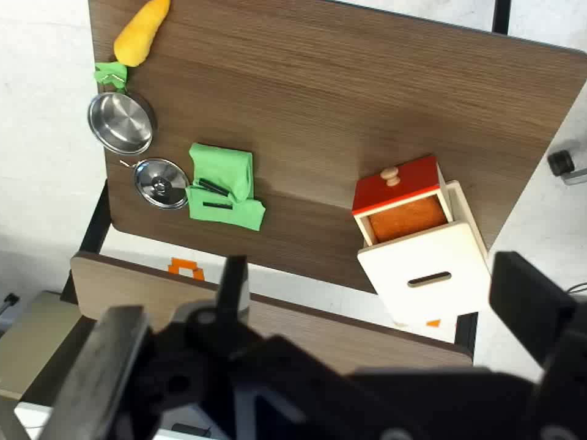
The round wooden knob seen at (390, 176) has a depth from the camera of 58.1 centimeters.
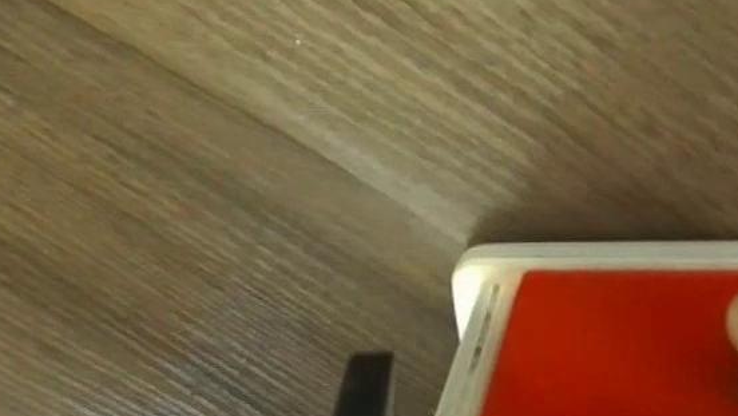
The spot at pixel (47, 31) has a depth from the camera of 26.1 centimeters.
